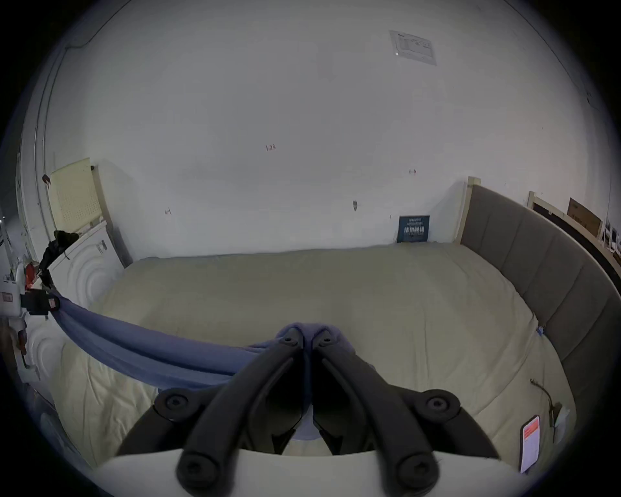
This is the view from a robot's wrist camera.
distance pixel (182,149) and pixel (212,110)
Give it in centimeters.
My estimate is 23.8 centimeters.

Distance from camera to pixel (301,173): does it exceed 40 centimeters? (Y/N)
Y.

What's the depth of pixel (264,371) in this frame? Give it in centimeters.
Its depth is about 6.3 centimeters.

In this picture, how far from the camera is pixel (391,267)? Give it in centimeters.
Roughly 65.9 centimeters from the viewpoint.

